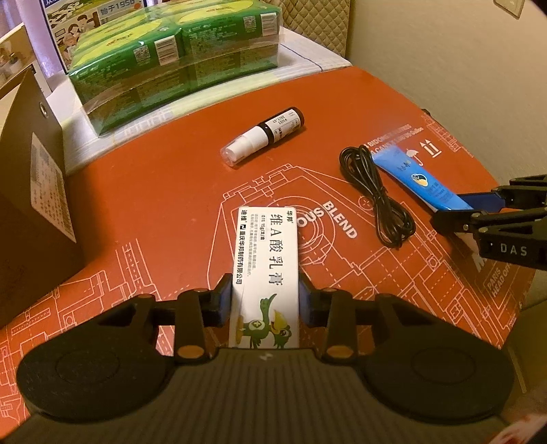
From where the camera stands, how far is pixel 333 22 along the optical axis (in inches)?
25.36

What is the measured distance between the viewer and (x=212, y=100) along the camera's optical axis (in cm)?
28.2

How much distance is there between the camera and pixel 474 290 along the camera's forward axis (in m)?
0.162

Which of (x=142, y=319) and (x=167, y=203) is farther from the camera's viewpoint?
(x=167, y=203)

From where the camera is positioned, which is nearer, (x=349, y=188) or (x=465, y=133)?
(x=349, y=188)

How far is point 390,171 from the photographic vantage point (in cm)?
21.7

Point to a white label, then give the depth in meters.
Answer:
(48, 193), 0.155 meters

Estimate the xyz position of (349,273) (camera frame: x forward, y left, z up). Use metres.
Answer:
(0.176, -0.061, -0.041)

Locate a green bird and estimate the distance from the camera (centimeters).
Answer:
[258,327], 12.8 centimeters

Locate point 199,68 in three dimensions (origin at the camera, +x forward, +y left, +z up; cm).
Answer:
(26.3, 8.0, 17.8)

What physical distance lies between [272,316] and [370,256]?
0.311 ft

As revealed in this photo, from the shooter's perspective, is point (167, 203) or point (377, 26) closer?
point (167, 203)

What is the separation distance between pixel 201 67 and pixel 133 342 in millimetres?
299

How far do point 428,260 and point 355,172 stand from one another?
9.9cm

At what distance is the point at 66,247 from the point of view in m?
0.155

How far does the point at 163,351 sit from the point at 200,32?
1.009 ft

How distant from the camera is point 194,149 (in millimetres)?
241

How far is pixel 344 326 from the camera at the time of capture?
0.073m

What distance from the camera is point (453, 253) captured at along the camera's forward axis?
0.181m
